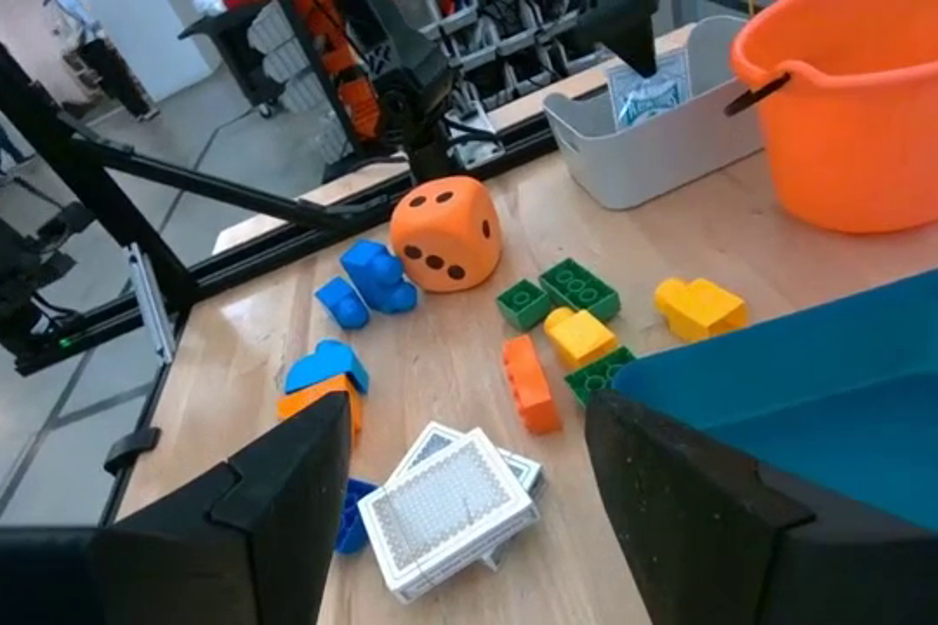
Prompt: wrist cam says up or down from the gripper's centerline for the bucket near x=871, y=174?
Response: up

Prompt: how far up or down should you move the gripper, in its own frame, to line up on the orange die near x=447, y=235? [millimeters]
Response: 50 millimetres down

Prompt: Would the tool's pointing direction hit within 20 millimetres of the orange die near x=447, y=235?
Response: no

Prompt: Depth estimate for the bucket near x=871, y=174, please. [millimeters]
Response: 340 millimetres

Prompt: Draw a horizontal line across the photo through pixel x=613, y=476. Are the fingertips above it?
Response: yes

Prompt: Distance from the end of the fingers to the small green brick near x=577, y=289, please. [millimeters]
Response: 341 millimetres

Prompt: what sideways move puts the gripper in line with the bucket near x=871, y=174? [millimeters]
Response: 271 millimetres right

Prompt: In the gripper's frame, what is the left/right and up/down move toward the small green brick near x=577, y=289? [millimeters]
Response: 115 millimetres right, 75 millimetres down

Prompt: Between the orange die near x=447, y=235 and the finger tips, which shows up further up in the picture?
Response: the orange die near x=447, y=235

